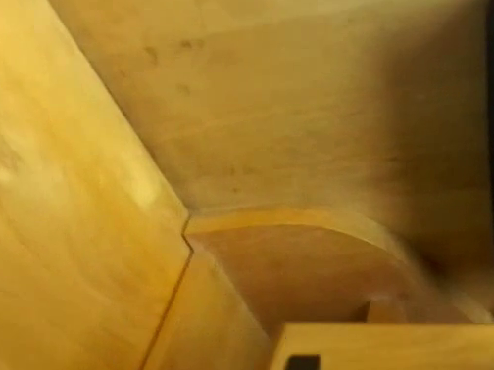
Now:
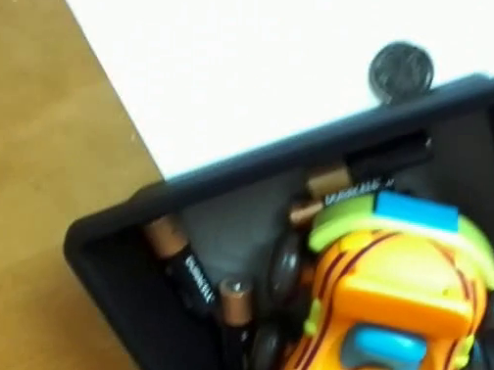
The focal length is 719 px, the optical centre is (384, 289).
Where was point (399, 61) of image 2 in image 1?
out of view
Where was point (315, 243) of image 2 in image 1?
out of view
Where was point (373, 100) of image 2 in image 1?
out of view
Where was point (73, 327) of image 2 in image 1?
[397, 74]
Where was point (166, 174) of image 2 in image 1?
out of view
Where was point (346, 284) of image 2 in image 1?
out of view
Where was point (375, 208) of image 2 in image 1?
out of view
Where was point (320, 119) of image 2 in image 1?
out of view
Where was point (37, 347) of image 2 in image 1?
[357, 84]
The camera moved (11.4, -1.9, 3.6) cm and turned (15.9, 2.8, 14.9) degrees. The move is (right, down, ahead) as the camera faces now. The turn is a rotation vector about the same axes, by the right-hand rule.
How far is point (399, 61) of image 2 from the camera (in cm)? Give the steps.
Match in image 1: out of view, so can't triangulate
Estimated depth ≈ 26.5 cm
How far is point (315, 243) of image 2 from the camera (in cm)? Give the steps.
Match in image 1: out of view, so can't triangulate
Estimated depth ≈ 26.3 cm
